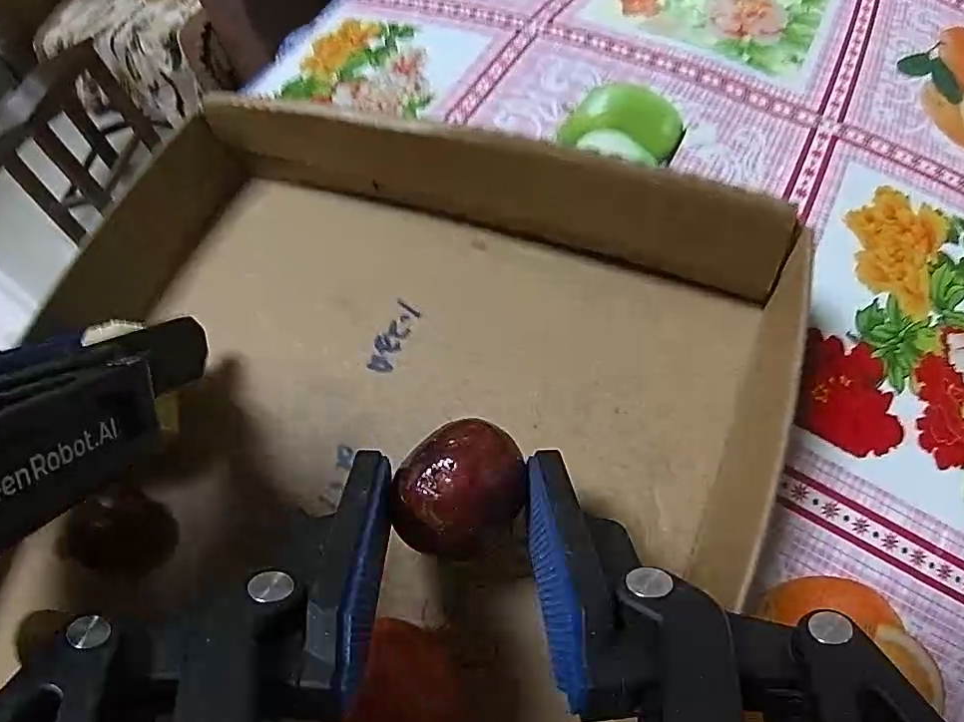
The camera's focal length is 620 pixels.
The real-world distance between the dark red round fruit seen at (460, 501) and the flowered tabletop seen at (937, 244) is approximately 16.1 centimeters.
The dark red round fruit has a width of 2.9 centimeters.
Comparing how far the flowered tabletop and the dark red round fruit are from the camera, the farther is the flowered tabletop.
